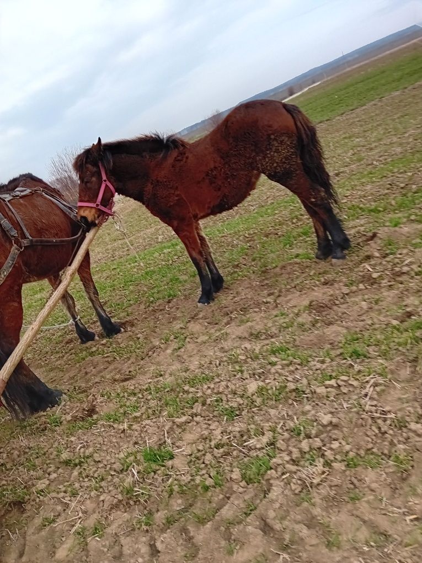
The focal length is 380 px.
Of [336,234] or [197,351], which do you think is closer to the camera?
[197,351]

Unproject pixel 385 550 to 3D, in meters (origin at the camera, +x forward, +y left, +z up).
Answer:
(1.73, -0.81, -1.24)

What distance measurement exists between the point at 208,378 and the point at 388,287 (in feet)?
6.76

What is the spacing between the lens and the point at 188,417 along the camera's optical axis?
3062 millimetres

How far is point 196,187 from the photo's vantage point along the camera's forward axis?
5.16m

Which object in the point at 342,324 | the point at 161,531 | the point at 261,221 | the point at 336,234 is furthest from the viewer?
the point at 261,221

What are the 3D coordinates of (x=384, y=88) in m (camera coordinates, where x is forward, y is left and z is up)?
(24.70, -11.42, 12.67)

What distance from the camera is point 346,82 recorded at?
43.0 metres

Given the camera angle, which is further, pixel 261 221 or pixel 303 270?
pixel 261 221

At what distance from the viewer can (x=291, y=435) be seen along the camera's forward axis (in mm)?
2535

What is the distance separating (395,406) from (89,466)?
2.30m

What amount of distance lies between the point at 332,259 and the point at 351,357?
2.05 metres

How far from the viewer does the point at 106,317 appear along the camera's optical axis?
542 centimetres

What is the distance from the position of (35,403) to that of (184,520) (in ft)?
7.76

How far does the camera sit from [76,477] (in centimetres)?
288

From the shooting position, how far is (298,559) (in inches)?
71.7

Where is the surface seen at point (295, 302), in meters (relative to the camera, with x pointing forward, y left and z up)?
(4.25, -0.96, -0.24)

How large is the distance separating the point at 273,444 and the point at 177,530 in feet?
2.58

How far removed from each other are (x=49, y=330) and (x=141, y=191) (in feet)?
10.1

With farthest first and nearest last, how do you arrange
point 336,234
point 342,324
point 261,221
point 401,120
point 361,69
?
1. point 361,69
2. point 401,120
3. point 261,221
4. point 336,234
5. point 342,324

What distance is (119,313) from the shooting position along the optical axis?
20.2ft

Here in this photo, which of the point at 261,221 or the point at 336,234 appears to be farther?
the point at 261,221

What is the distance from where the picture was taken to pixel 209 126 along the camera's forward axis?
7270mm
